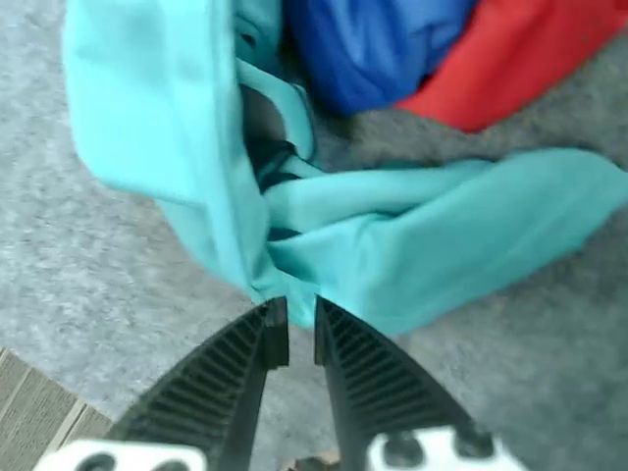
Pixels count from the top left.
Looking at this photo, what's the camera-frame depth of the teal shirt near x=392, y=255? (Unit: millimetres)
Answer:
169 millimetres, roughly.
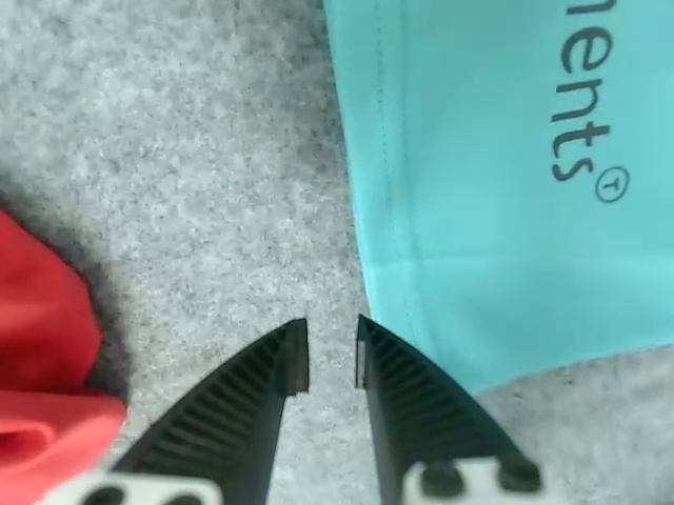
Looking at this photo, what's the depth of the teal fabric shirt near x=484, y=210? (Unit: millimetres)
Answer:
154 millimetres, roughly.
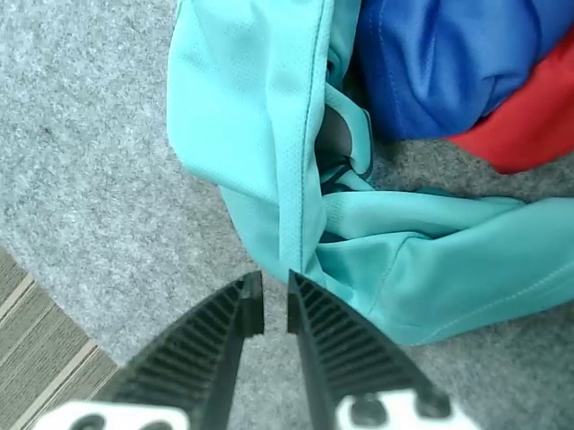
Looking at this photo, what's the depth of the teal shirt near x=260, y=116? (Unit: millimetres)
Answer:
158 millimetres, roughly.
